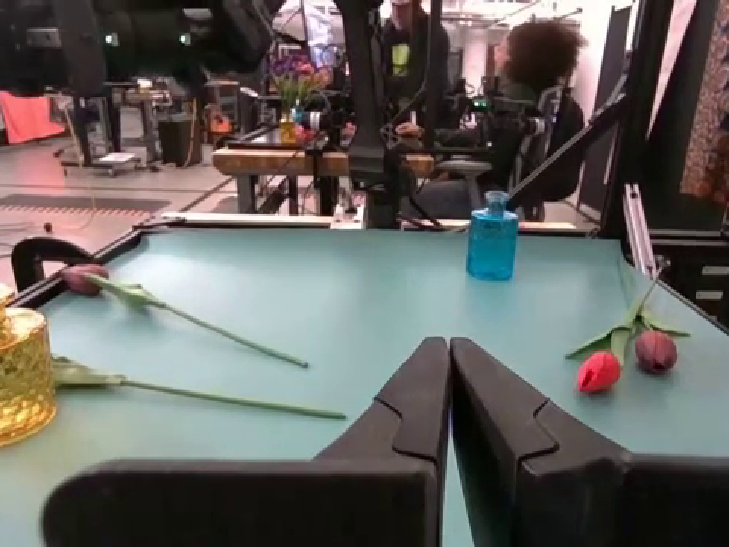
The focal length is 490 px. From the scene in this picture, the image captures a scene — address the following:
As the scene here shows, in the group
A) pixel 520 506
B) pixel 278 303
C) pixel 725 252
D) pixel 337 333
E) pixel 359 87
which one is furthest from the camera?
pixel 725 252

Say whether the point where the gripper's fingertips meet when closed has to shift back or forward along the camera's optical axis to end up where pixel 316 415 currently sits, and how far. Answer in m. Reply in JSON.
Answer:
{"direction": "forward", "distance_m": 0.266}

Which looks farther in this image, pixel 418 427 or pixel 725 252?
pixel 725 252

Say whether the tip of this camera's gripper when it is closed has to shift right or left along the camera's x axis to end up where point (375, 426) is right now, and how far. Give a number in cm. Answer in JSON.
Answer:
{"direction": "left", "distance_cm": 1.8}

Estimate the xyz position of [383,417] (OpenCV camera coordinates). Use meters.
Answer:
(0.003, 0.020, 0.068)

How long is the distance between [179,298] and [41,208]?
4337 mm

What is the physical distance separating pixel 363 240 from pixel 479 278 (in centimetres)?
21.0

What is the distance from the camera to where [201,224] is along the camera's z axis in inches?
33.32

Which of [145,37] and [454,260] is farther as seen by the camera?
[454,260]

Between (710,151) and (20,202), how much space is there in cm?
515.9

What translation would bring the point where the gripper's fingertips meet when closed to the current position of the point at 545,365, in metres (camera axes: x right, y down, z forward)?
(0.146, 0.064, 0.326)

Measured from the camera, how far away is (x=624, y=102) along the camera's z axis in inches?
26.63

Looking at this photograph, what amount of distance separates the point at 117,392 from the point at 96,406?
0.065ft

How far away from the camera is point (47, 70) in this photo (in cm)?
29.6

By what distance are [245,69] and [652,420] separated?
43.9cm

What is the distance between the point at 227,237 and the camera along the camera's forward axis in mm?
777

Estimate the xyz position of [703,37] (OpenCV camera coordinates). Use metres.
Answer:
(2.116, -1.476, 2.876)

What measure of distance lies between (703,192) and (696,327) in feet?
9.822

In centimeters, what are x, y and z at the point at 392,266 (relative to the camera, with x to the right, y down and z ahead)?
(3.9, -0.9, 66.7)

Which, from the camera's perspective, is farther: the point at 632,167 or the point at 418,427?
the point at 632,167

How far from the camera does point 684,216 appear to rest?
304.1 cm

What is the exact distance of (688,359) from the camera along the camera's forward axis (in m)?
0.437

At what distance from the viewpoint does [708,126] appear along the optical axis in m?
2.831

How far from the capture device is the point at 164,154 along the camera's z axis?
5.466m

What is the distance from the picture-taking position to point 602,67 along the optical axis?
151.04 inches

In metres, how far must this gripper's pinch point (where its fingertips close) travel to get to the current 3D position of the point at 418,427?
0.045

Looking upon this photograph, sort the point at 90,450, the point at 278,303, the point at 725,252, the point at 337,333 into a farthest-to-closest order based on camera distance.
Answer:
the point at 725,252
the point at 278,303
the point at 337,333
the point at 90,450
